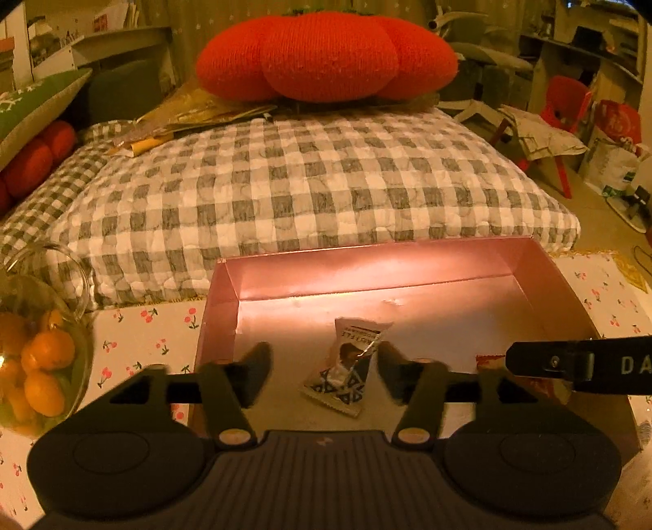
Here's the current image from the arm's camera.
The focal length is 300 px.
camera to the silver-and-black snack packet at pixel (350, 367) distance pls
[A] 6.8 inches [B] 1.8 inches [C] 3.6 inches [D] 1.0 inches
A
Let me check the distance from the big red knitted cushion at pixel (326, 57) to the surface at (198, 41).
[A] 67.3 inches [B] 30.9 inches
A
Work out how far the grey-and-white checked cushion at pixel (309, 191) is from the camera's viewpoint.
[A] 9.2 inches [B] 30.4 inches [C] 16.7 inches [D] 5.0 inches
A
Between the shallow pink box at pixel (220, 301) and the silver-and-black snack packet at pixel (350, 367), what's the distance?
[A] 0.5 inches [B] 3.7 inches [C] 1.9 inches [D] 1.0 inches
B
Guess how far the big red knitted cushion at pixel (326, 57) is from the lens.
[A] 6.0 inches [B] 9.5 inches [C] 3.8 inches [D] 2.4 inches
B
